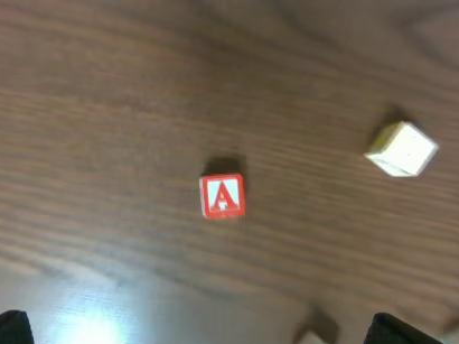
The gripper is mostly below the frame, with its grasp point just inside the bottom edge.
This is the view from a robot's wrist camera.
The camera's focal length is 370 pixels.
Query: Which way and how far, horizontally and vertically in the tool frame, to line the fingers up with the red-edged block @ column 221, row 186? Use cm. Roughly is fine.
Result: Go 2cm right and 3cm down.
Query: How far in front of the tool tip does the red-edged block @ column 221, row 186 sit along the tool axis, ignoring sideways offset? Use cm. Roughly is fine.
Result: 17cm.
